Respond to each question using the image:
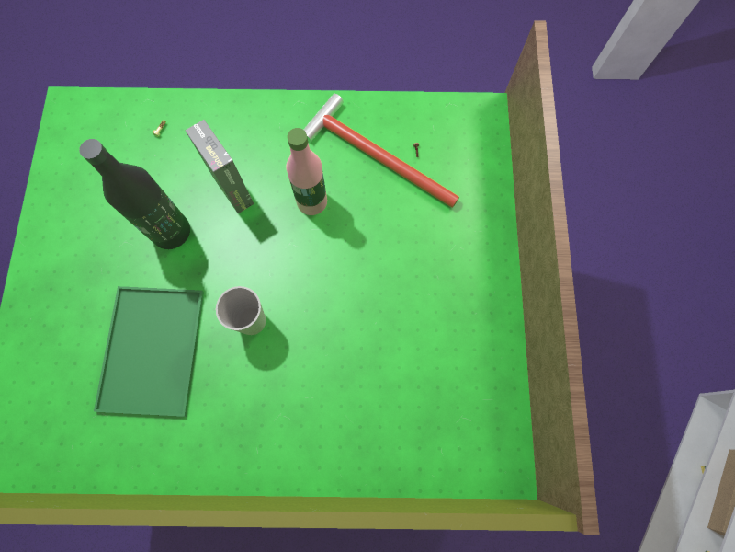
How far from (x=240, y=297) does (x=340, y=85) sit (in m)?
1.51

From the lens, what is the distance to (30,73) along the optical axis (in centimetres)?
215.4

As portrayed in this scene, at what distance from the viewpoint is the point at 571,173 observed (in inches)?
80.12

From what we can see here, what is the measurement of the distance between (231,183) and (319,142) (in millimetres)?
229

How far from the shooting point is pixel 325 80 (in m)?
2.15

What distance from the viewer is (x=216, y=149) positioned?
0.85m

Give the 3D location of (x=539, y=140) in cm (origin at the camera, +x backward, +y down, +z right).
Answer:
(-87.0, -22.7, 28.8)

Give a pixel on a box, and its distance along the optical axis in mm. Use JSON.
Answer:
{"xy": [220, 166], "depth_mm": 841}

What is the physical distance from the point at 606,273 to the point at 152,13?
2153 millimetres

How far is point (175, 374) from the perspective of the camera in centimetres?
91.1

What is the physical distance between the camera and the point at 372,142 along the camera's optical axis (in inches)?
40.40

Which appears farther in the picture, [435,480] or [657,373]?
[657,373]

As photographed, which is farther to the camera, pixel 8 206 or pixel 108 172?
pixel 8 206

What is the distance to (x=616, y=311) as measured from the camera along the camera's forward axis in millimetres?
1879

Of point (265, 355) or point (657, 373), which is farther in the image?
point (657, 373)

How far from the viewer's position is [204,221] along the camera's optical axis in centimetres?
99.7

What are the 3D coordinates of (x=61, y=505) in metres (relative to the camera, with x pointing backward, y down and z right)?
(-0.728, 0.321, -0.429)

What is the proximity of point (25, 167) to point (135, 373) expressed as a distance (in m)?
1.57
